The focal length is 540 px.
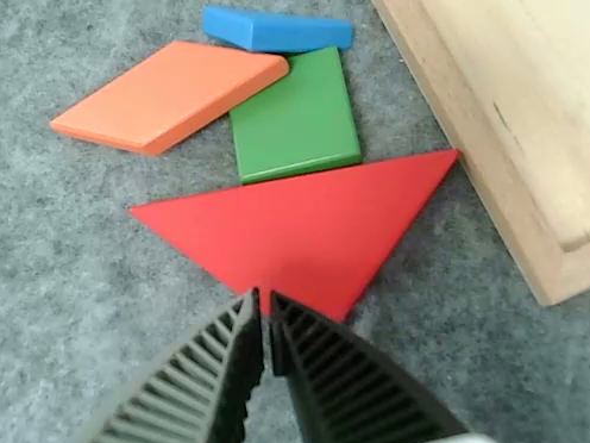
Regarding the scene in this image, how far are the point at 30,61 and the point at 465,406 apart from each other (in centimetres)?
17.6

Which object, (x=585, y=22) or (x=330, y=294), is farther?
(x=585, y=22)

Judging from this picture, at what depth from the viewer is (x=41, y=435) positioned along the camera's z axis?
0.156m

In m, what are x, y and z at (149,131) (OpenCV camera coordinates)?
(-0.043, -0.027, 0.162)

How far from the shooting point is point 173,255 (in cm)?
16.4

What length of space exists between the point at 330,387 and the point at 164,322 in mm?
79

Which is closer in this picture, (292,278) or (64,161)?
(292,278)

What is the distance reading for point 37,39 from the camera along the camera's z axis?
0.190 meters

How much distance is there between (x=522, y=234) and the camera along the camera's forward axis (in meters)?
0.142

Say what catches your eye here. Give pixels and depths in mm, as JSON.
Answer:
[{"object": "orange parallelogram", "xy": [168, 92], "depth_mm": 166}, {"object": "red triangle", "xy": [311, 223], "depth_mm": 150}, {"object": "green square", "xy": [296, 117], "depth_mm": 162}]

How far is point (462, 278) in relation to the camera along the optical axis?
0.150 m

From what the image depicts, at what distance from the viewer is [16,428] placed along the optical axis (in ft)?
0.517

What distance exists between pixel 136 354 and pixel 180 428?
0.077 meters

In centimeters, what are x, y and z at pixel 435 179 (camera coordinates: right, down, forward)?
(4.0, -1.2, 14.9)

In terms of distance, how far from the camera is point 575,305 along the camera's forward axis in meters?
0.144

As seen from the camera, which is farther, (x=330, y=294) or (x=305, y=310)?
(x=330, y=294)

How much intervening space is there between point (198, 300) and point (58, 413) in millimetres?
50

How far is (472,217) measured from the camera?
154 mm
